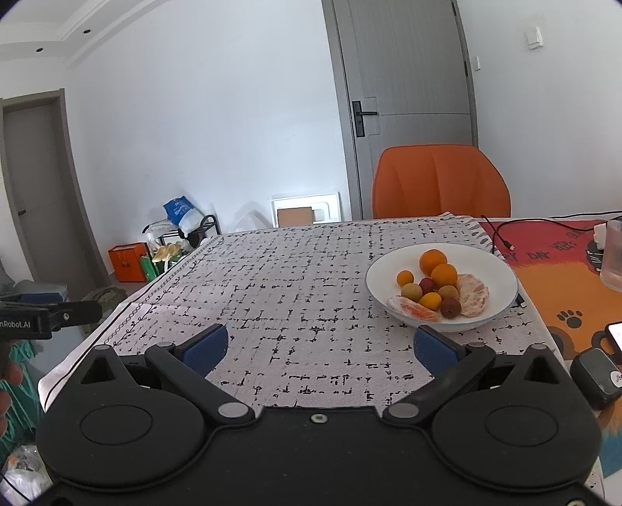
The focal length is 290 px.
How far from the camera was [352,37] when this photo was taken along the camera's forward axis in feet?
4.620

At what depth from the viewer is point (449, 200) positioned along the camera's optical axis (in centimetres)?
87.8

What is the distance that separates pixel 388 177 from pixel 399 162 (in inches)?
2.81

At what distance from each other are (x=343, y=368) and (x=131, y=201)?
2557 millimetres

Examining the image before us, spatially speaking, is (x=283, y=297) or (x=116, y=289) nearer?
(x=283, y=297)

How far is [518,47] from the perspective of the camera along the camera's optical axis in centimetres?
77.2

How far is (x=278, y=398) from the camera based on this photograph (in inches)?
10.13

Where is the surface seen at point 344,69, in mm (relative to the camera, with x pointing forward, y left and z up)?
(1513, -151, 1151)

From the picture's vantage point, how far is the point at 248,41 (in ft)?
4.885

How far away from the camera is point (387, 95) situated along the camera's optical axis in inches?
60.96

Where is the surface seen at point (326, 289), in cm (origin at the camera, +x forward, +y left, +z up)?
(43.4, -1.0, -4.9)

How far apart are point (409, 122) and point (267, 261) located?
149.1cm

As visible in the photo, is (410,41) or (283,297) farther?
(410,41)

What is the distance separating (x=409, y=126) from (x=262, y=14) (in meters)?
1.245

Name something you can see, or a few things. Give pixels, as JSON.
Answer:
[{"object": "glass", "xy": [613, 255]}, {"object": "phone", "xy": [615, 336]}]

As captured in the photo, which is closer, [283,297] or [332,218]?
[283,297]

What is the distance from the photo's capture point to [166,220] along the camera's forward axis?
2030 millimetres

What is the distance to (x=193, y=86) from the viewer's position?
1664mm
